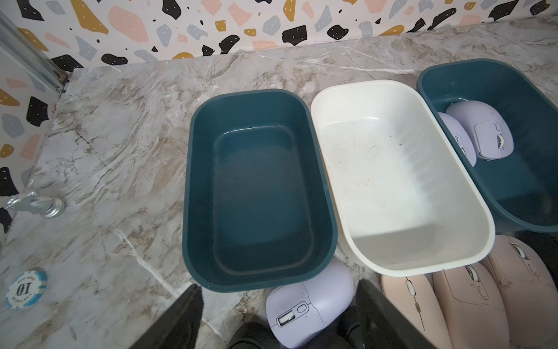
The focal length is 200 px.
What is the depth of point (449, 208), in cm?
25.1
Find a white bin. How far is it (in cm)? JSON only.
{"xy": [417, 223], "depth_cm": 27.0}
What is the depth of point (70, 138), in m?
0.34
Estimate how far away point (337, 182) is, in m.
0.29
